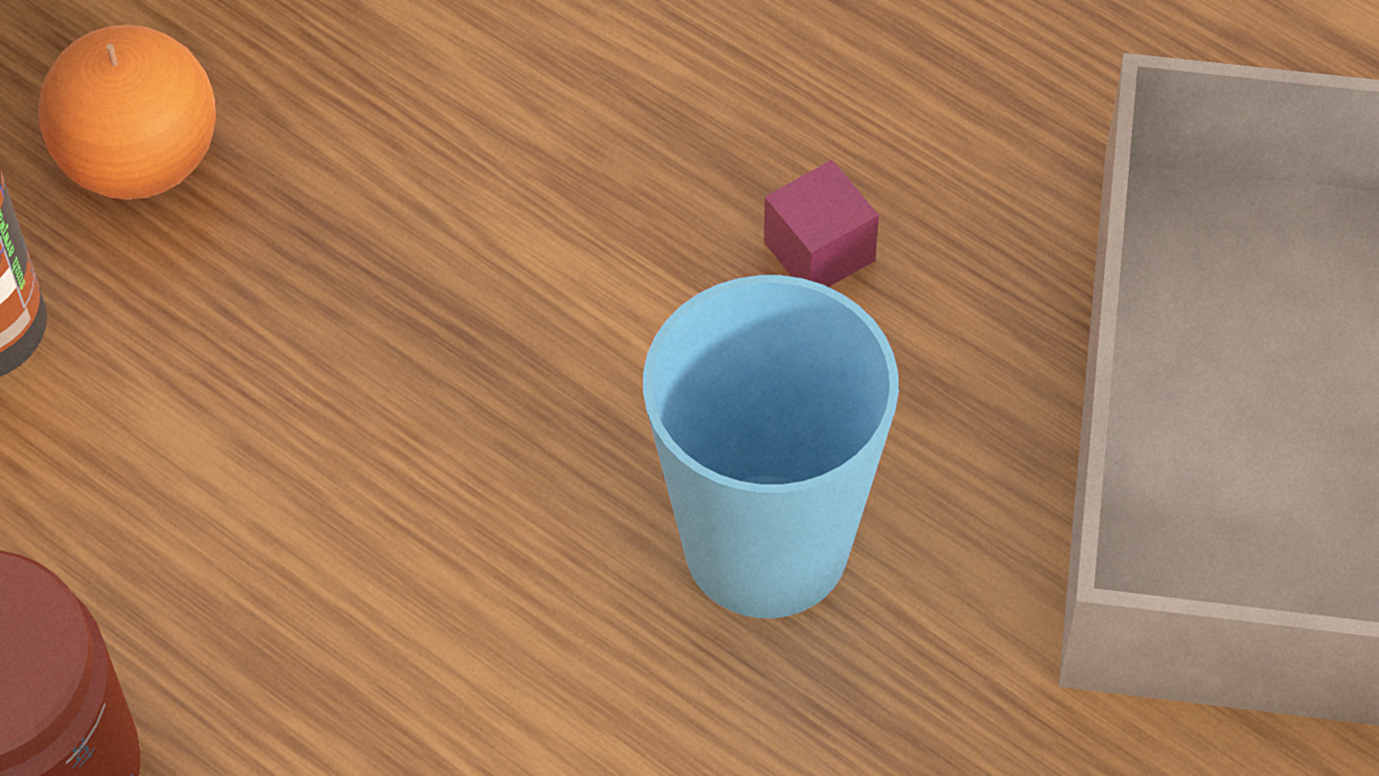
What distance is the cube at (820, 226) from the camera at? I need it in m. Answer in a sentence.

The depth is 1.171 metres.

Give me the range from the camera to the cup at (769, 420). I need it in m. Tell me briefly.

Roughly 1.121 metres.

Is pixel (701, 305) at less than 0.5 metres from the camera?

No.

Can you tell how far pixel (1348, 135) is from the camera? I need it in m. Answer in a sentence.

It's roughly 1.184 metres from the lens.

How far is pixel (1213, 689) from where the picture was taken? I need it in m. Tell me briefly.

Around 1.091 metres.

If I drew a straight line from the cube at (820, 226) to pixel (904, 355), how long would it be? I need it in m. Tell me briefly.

About 0.058 metres.

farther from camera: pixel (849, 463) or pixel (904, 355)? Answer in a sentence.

Pixel (904, 355) is the farther one.

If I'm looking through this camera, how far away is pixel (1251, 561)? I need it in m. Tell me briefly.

Roughly 1.128 metres.

